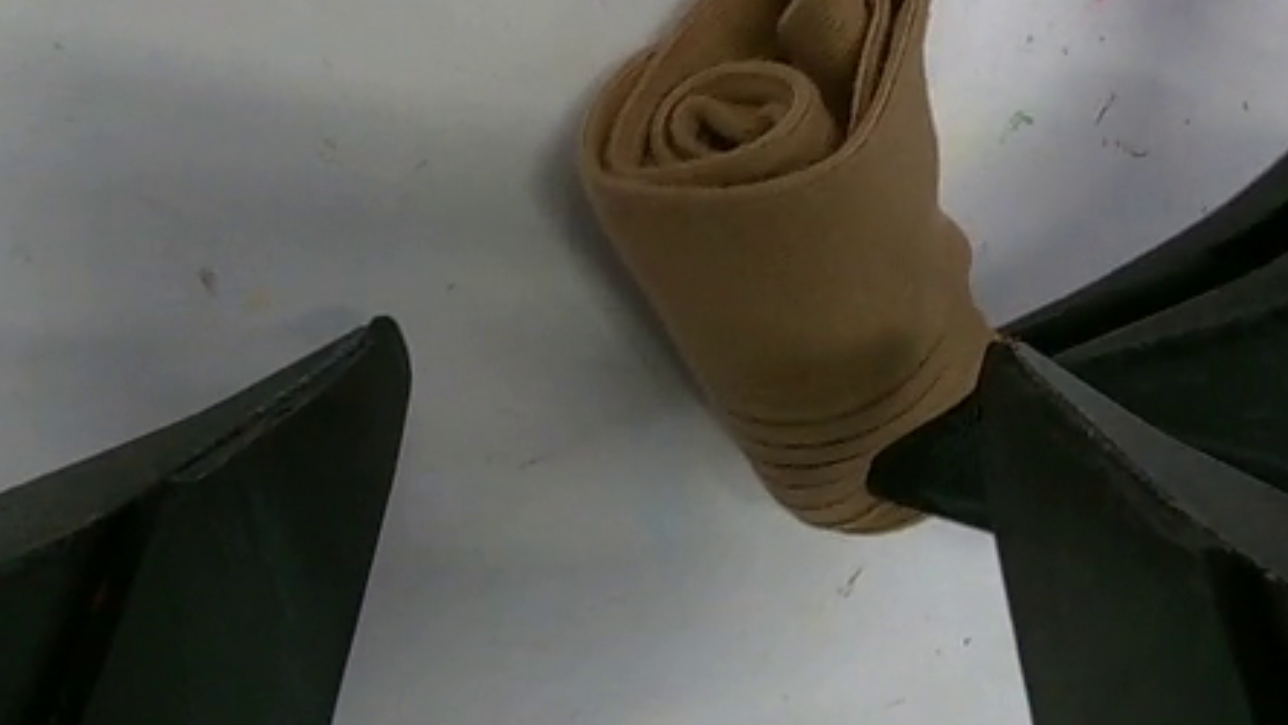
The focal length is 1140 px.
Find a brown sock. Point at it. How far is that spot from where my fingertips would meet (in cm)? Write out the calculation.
Where the fingertips would meet: at (690, 360), depth ≈ 14.9 cm
Brown sock: at (761, 146), depth ≈ 16.9 cm
Ahead = object depth - fingertip depth = 16.9 - 14.9 = 2.0 cm
Right of the fingertips ≈ 1.0 cm
Down from the fingertips ≈ -2.9 cm
Total distance = √(ahead² + right² + down²) = √(2.0² + 1.0² + (-2.9)²) = 3.7 cm
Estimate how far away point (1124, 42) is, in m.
0.271
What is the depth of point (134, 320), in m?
0.152
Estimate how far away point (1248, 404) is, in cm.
17.6
